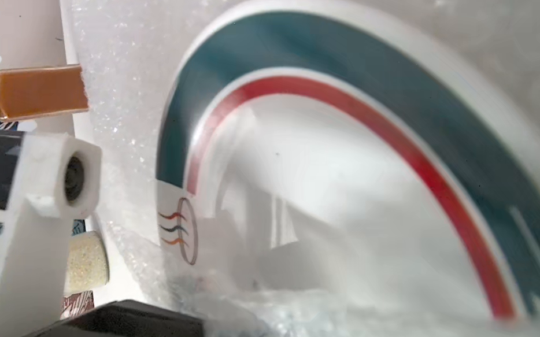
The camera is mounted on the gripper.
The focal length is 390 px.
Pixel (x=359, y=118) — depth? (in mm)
Pixel (x=359, y=118) has a depth from the camera of 124 mm.
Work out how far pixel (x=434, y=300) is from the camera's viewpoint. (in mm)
The estimated depth of pixel (x=434, y=300) from the camera is 115 mm.
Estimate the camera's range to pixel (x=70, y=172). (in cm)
In camera coordinates, pixel (x=70, y=172) has a depth of 13.1 cm.
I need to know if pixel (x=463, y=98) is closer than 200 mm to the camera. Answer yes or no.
yes
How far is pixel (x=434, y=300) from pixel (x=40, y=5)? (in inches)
Pixel (x=434, y=300) and pixel (x=40, y=5) are 20.4 in apart.
